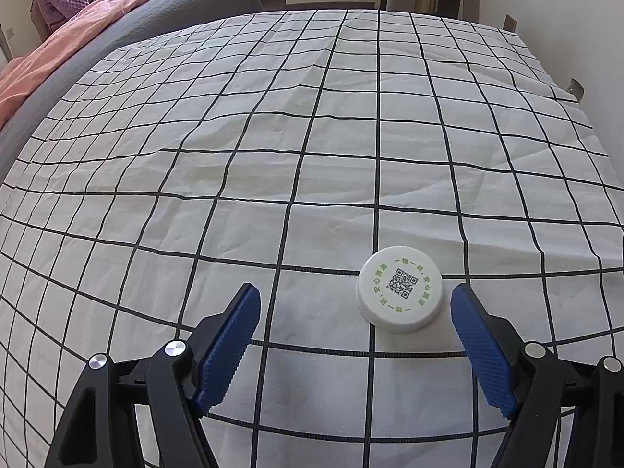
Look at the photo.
**Question:** How wide must the gripper open to fit around the small white round lid?
(A) 2.0 centimeters
(B) 3.8 centimeters
(C) 7.3 centimeters
**Answer:** (B) 3.8 centimeters

